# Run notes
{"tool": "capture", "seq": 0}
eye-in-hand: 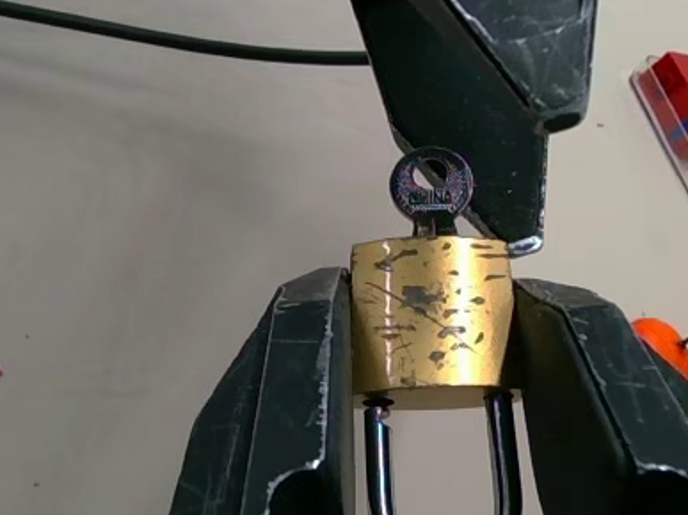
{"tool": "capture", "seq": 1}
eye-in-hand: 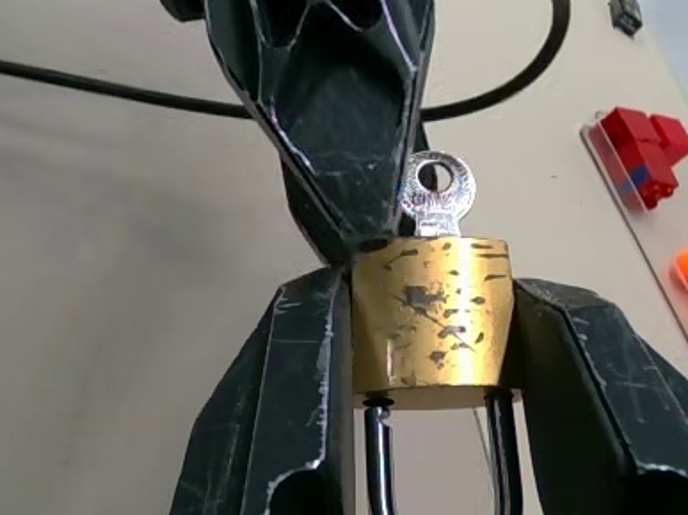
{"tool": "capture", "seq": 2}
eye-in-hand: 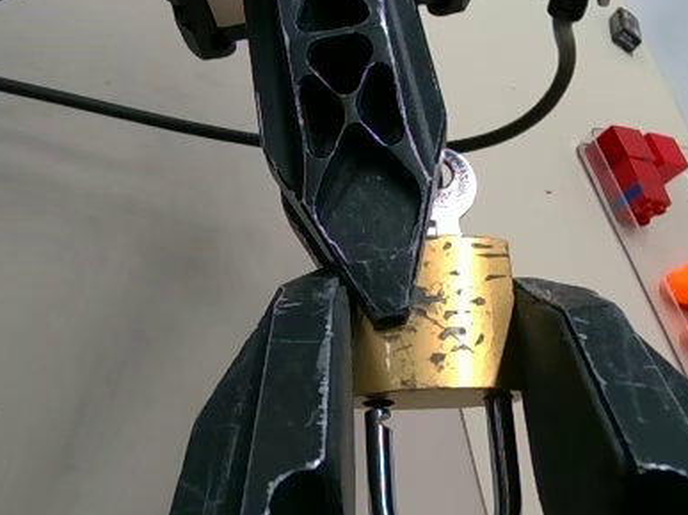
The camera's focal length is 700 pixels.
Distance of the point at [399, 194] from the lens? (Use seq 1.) The camera is 9.3 cm from the point at [399, 194].
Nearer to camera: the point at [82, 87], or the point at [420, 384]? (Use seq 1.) The point at [420, 384] sits closer.
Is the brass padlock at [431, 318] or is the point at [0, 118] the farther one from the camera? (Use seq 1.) The point at [0, 118] is further.
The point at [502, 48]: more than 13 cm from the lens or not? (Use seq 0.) no
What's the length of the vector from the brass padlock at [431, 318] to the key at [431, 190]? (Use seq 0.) Estimated: 2.1 cm.
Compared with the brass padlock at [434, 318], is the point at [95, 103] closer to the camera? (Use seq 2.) no
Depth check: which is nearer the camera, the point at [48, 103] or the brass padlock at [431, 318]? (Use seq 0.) Going with the brass padlock at [431, 318].
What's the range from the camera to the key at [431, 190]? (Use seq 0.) Its depth is about 10.5 cm.
